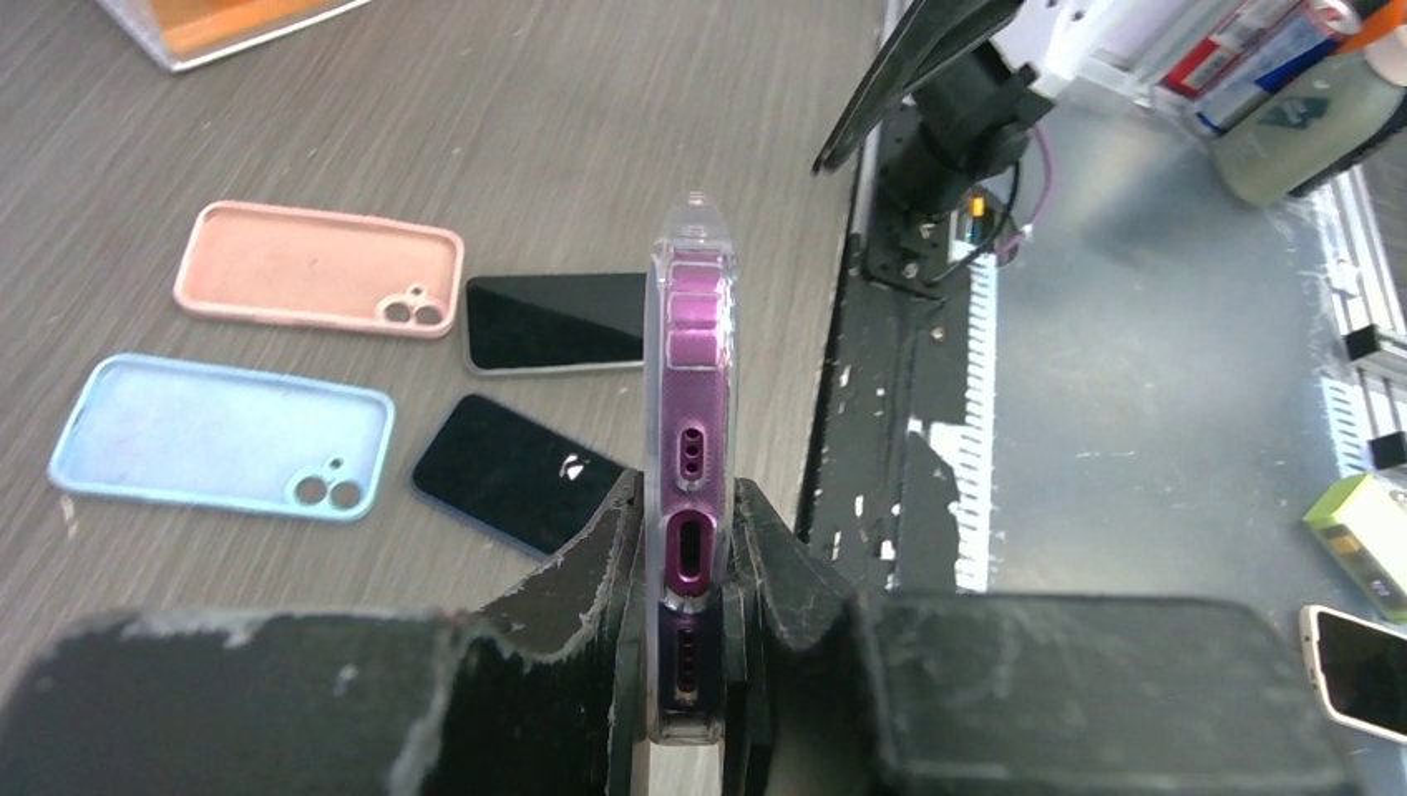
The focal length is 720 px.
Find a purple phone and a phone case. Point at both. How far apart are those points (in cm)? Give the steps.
Purple phone: at (691, 307), depth: about 9.1 cm
Phone case: at (188, 431), depth: about 38.1 cm
Gap in the image plane: about 27.7 cm
Depth gap = 38.1 - 9.1 = 29.0 cm
Straight-line distance = sqrt(gap in the image plane^2 + depth gap^2) = sqrt(27.7^2 + 29.0^2) = 40.1 cm
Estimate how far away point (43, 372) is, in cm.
37.7
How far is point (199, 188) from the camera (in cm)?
44.1
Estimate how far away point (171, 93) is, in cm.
46.2
